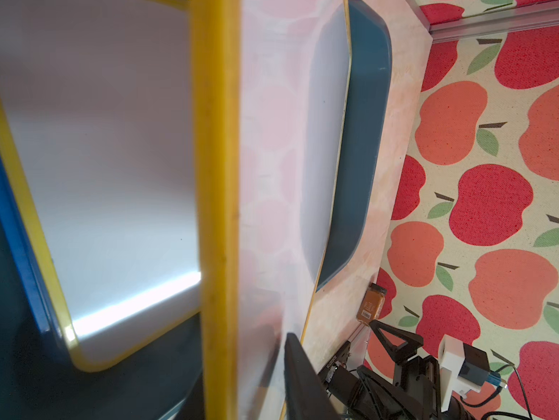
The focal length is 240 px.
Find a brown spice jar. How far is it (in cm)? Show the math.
Pixel: (371, 304)
Edges: (364, 325), (379, 286)
Size in pixels = sqrt((379 - 364)**2 + (325 - 286)**2) = 42 px
Physical size ~ 10.7 cm
Distance = focal length * physical size / size in pixels = 240 * 10.7 / 42 = 61.1 cm
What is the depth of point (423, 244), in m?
0.686
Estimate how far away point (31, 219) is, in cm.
11.6
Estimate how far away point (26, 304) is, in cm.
12.5
